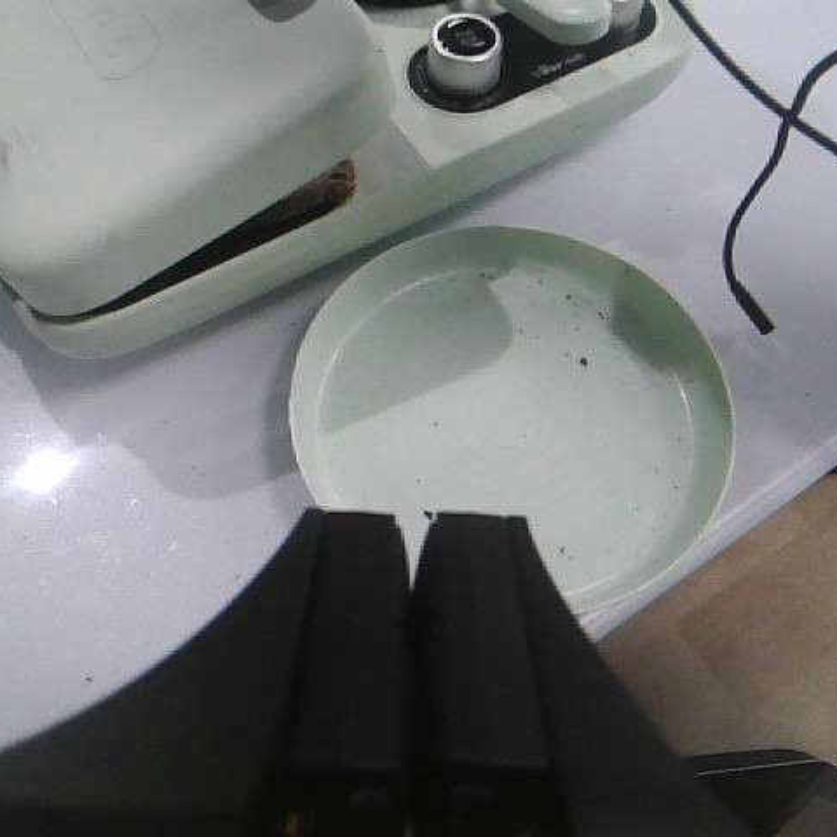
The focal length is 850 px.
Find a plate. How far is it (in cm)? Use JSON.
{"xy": [494, 370], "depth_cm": 38.2}
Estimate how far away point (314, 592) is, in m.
0.094
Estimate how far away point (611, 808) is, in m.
0.066
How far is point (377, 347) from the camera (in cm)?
38.6
